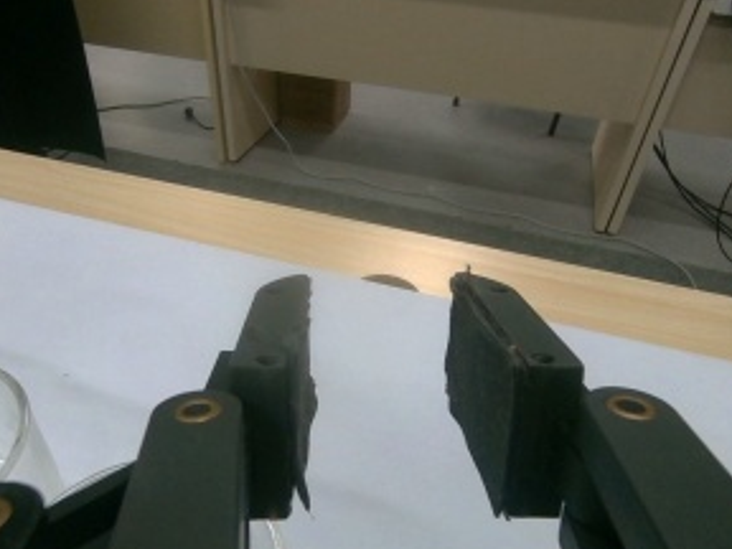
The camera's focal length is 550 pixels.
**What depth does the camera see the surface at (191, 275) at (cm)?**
Approximately 35.1 centimeters

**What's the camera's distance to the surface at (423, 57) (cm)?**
Approximately 148.4 centimeters

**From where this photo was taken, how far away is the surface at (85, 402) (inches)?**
Approximately 10.6 inches

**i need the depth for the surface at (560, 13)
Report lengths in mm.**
Approximately 1338 millimeters

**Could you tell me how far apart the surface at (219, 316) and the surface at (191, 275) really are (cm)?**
Approximately 4.5 centimeters

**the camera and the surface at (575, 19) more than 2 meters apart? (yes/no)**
No

